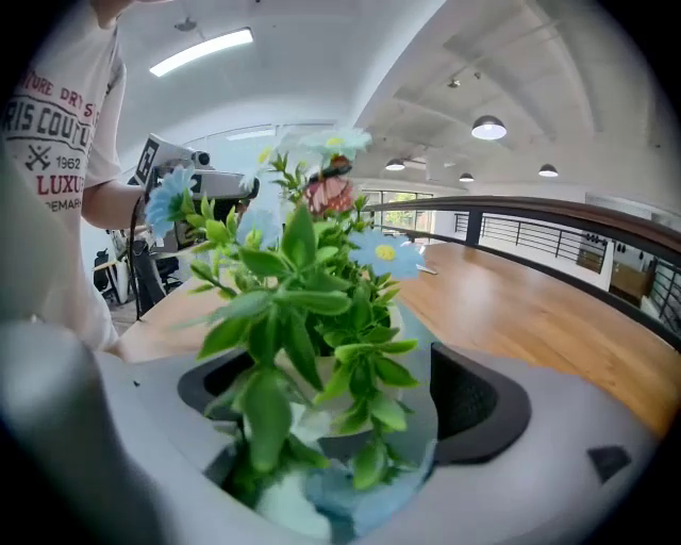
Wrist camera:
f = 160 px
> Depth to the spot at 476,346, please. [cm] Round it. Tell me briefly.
Relative to the camera, the spot at 476,346 sits at a depth of 15 cm.
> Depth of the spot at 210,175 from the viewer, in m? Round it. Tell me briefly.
From the viewpoint of this photo, the spot at 210,175 is 0.11 m away.
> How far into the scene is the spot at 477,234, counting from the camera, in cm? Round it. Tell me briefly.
Looking through the camera, the spot at 477,234 is about 63 cm away.
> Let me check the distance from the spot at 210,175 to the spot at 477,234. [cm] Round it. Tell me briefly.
The spot at 210,175 and the spot at 477,234 are 93 cm apart.
